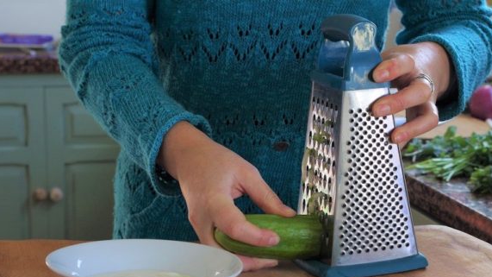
I'm about to grab the green cucumber. How wide is it, in m? Format: JSON Answer: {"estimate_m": 0.04}
Check the length of the box grater at x=353, y=162. Use m. Format: JSON Answer: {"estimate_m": 0.25}
Using depth, how far is the white ceramic bowl at x=144, y=260 from the box grater at x=353, y=162, in m? Format: JSON Answer: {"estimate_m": 0.22}
